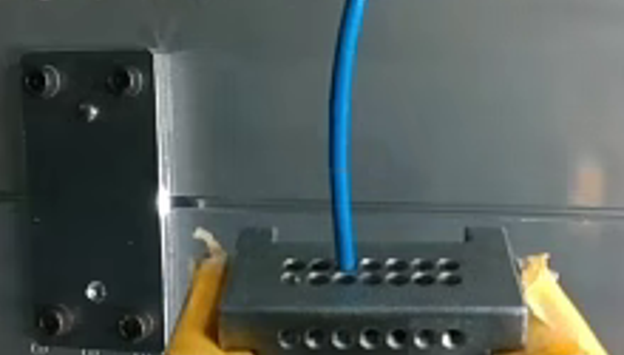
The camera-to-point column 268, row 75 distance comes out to 10.5 inches.
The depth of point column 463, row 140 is 9.9 inches.
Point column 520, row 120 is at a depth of 9.6 inches.
